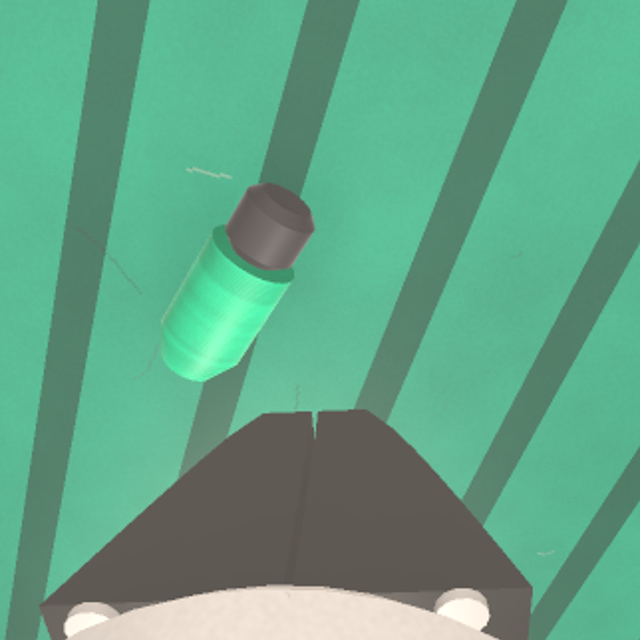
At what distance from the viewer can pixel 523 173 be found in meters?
0.158

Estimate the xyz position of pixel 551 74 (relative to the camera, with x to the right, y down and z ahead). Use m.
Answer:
(0.046, -0.049, 0.148)

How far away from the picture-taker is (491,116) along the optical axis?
15.3cm

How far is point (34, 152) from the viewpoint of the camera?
162mm

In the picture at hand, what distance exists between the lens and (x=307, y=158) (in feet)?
0.522

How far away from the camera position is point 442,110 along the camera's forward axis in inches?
6.01

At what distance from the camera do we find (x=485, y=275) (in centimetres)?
17.0

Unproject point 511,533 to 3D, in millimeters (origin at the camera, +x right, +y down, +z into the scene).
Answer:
(54, 60, 207)

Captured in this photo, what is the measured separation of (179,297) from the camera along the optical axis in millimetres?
161

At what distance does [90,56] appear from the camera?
0.498 feet
